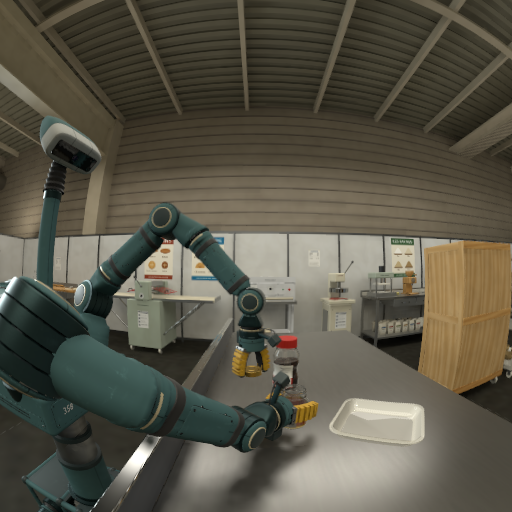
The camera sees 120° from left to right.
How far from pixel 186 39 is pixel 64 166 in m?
5.060

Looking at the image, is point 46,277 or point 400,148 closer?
point 46,277

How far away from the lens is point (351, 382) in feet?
2.233

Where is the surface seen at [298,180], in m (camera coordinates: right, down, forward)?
(1.010, -1.794, 5.553)

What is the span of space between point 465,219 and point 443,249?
5915 millimetres

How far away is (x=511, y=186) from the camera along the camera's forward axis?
18.283 feet

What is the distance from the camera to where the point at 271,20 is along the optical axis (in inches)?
116.89

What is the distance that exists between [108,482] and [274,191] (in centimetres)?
563.6

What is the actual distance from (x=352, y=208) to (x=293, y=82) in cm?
342.8

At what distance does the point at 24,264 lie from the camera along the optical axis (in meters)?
4.426

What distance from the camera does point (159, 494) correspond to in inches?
9.13

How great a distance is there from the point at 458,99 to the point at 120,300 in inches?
370.82

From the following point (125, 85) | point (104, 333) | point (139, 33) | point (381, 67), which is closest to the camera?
point (104, 333)

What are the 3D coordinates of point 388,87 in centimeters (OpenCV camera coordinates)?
(332.1, -422.3, 445.6)

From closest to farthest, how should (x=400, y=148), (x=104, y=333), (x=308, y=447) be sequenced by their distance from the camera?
(x=308, y=447) → (x=104, y=333) → (x=400, y=148)

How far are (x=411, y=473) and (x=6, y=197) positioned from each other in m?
11.508

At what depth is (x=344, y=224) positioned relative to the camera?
545.9 cm

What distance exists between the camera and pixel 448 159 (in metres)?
5.592

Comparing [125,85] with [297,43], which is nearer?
[297,43]

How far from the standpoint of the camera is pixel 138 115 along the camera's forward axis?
5.723 m

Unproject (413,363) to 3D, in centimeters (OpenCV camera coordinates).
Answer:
(222.1, 151.6, 271.1)

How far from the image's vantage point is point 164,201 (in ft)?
18.059

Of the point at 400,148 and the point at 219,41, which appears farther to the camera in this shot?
the point at 400,148
